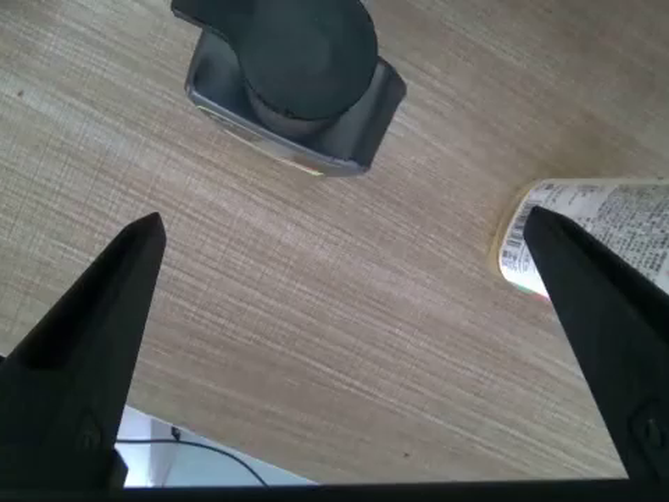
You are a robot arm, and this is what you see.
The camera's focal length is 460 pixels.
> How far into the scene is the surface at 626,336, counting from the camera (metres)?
0.085
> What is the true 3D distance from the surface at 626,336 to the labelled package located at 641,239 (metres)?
0.088
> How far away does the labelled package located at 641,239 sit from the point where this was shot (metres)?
0.155
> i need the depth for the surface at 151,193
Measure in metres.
0.225
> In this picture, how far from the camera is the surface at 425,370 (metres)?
0.262
